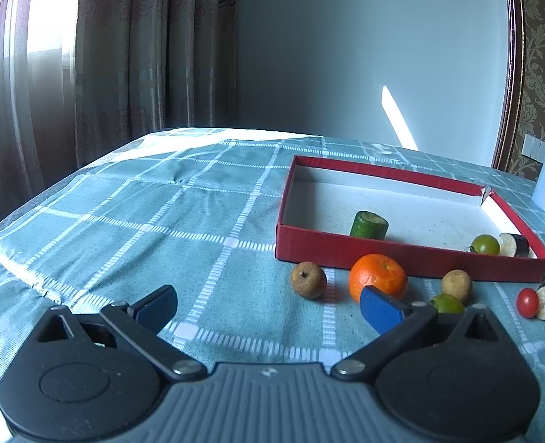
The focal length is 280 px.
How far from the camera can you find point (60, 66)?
1.650 feet

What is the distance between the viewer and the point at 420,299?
189 millimetres

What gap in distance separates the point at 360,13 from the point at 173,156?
1.001m

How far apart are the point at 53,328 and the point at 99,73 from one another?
0.864 m

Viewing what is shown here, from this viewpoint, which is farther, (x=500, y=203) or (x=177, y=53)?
(x=177, y=53)

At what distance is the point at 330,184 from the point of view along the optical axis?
36.1 centimetres

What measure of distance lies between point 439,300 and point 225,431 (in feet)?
0.535

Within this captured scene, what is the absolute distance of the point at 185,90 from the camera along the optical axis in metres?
0.892

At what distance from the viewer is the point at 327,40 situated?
0.968 meters

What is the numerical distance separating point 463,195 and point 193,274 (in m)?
0.381

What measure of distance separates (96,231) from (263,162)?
0.271 m

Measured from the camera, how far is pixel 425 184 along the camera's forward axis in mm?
348

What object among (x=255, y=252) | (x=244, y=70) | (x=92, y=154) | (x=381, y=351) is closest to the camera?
(x=381, y=351)

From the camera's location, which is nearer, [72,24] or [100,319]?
[100,319]

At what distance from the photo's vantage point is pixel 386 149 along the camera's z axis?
581 millimetres

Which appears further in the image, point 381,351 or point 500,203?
point 500,203

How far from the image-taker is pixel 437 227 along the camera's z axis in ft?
0.935

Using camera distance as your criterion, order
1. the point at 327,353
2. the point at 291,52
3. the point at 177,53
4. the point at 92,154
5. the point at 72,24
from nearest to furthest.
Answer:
1. the point at 327,353
2. the point at 72,24
3. the point at 92,154
4. the point at 177,53
5. the point at 291,52

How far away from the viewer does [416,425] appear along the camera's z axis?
3.7 cm

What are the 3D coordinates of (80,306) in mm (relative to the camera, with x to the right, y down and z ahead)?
(-135, 60, 155)

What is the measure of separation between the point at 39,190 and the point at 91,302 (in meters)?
0.630

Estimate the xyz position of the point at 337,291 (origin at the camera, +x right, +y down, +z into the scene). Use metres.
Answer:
(0.048, 0.051, 0.197)

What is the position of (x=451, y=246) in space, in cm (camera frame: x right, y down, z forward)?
(19.3, 2.7, 25.4)
